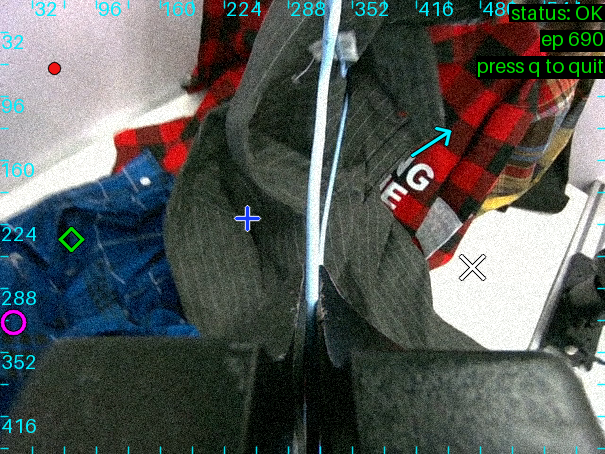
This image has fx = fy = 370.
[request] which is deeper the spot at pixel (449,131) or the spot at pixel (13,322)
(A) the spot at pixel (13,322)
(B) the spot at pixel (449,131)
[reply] (B)
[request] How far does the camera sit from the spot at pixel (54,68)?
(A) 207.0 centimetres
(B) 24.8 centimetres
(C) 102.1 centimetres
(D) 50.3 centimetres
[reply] (D)
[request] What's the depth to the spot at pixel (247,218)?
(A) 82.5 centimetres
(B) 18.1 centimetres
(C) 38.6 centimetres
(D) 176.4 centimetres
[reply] (C)
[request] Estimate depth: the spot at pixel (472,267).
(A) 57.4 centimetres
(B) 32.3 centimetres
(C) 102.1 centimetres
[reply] (A)
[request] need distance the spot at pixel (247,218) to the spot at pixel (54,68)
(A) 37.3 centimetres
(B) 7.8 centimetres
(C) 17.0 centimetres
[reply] (A)
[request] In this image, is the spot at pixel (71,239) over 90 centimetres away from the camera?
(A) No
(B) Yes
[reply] (A)
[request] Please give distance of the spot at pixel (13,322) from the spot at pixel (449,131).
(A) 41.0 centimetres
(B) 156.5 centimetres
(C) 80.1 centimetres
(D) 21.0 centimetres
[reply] (A)
